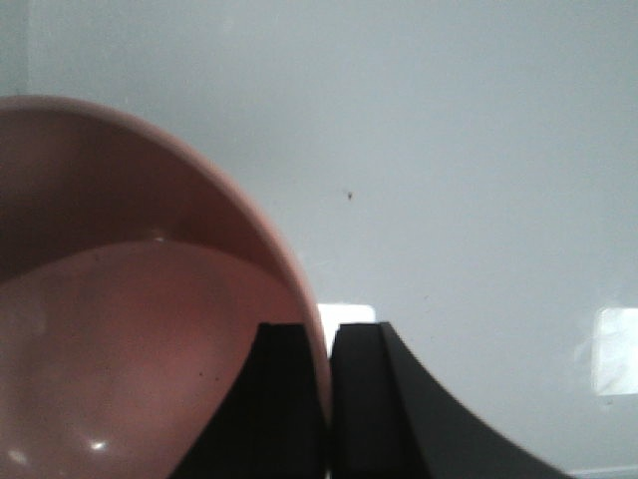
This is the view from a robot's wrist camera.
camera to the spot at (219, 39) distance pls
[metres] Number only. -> 0.29
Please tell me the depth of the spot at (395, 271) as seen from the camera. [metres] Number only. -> 0.31
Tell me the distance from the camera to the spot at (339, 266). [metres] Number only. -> 0.30
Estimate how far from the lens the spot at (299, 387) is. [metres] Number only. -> 0.09
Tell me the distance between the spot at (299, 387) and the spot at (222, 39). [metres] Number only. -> 0.25
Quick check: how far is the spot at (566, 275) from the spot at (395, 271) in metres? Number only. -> 0.12
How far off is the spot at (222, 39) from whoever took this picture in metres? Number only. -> 0.29
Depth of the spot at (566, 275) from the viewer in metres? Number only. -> 0.33
